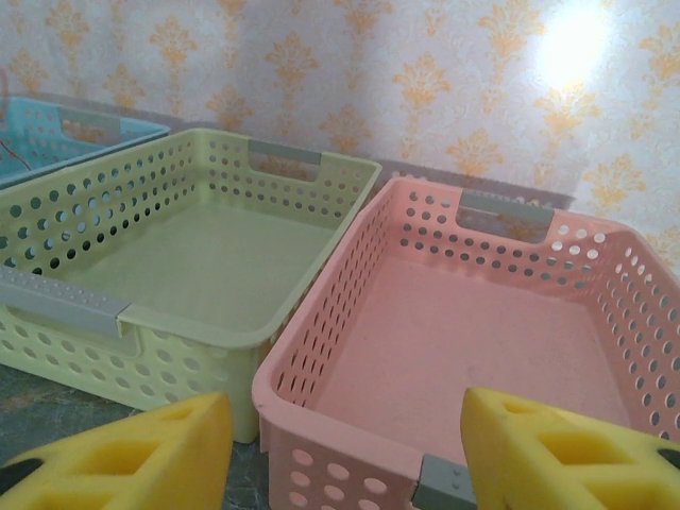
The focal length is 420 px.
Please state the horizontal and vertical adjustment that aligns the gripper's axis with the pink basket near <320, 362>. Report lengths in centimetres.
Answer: To line the gripper up with the pink basket near <320, 362> in its own frame, it should move 1.4 cm to the left and 8.7 cm down.
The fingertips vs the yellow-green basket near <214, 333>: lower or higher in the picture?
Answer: The fingertips are lower in the picture.
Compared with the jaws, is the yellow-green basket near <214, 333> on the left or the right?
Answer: Left, as far as I can tell.
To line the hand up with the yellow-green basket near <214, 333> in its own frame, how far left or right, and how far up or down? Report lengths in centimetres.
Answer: Aligning the claw with the yellow-green basket near <214, 333> in the tool frame takes 5.4 cm to the left and 3.3 cm down.
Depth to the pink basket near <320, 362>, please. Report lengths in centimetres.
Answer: About 23.5 cm.
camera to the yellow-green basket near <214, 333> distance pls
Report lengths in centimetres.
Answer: The yellow-green basket near <214, 333> sits about 17.2 cm away.
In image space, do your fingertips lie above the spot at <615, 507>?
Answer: Yes.
